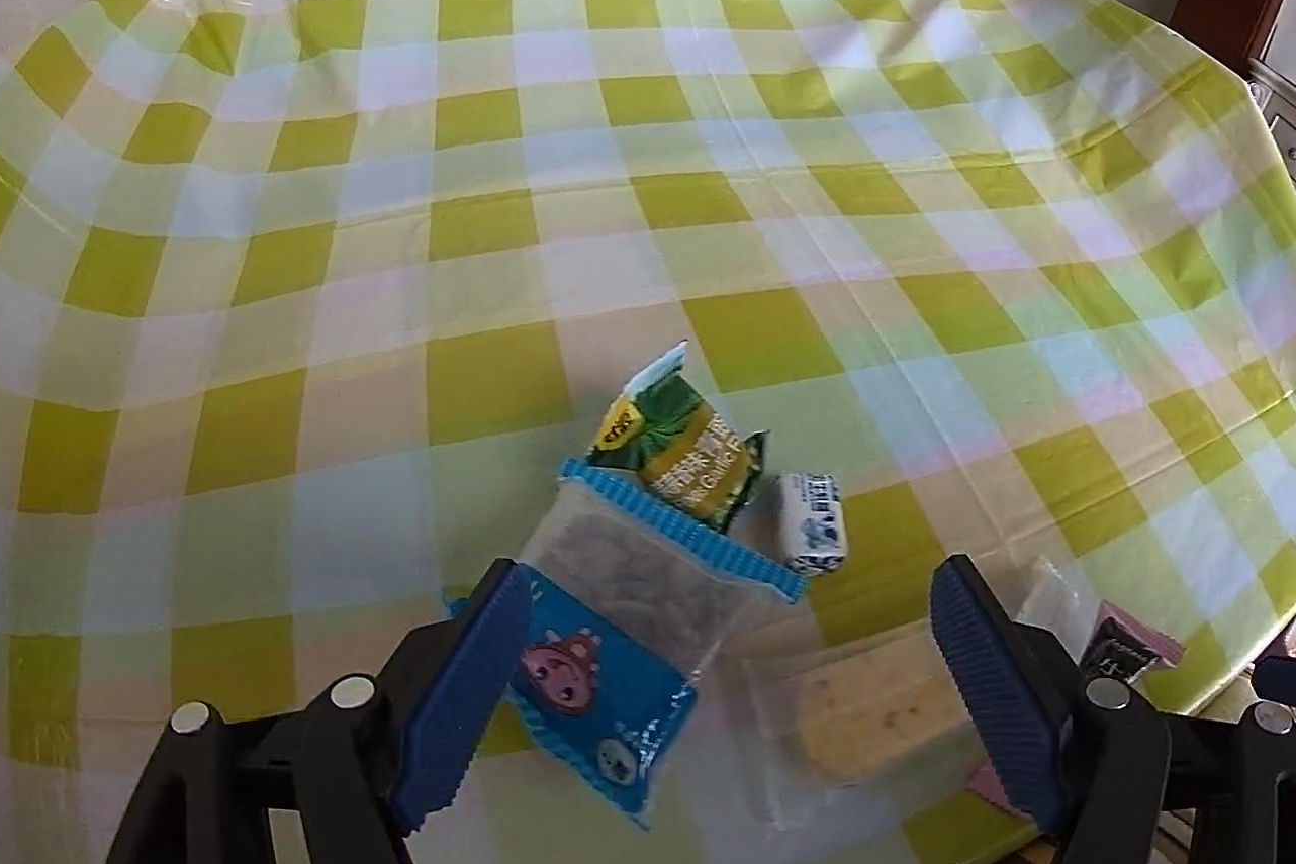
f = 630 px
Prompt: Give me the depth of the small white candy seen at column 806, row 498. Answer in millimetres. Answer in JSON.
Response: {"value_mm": 202}

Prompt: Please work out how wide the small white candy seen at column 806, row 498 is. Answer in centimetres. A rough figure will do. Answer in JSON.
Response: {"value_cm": 2}

